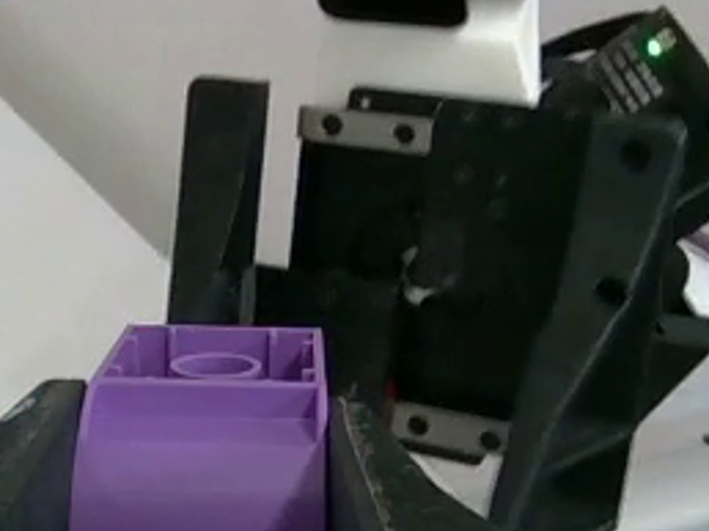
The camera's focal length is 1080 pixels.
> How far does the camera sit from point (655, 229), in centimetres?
Roughly 25.2 centimetres
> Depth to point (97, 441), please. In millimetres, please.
Roughly 133 millimetres
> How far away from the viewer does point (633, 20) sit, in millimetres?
Roughly 359 millimetres
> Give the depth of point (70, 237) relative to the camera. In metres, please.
Roughly 0.775 metres
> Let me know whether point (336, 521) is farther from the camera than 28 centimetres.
No
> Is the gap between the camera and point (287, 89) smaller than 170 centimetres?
Yes
